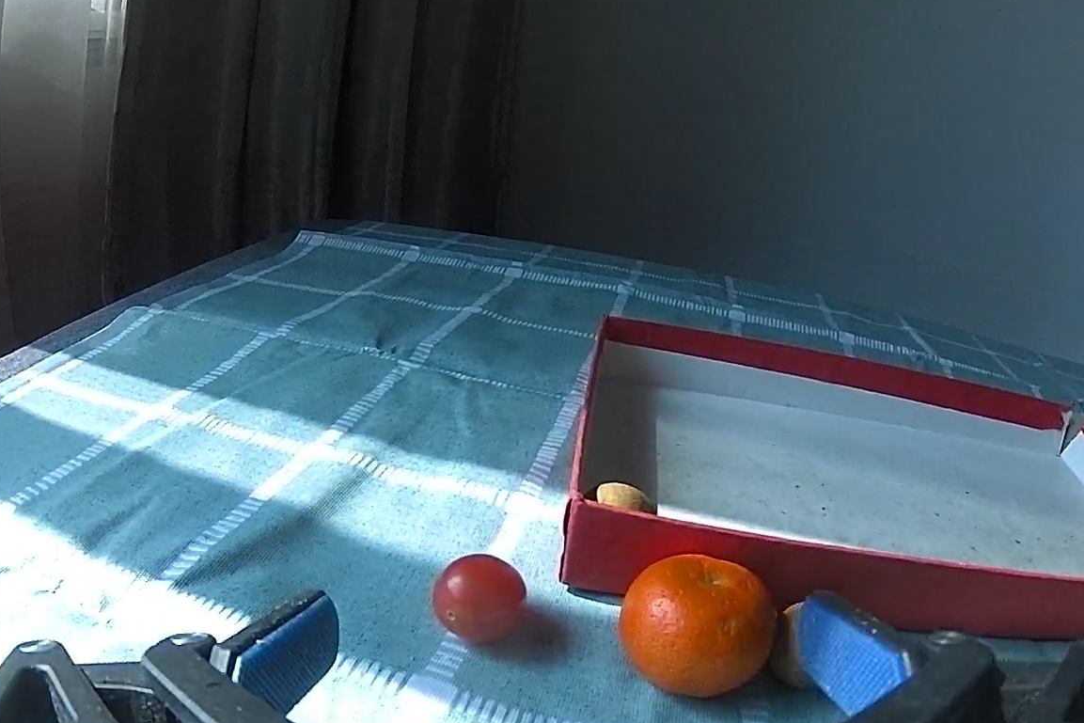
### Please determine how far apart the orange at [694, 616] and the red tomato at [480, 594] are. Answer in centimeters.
5.9

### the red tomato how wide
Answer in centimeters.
2.6

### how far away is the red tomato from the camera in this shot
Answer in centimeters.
19.0

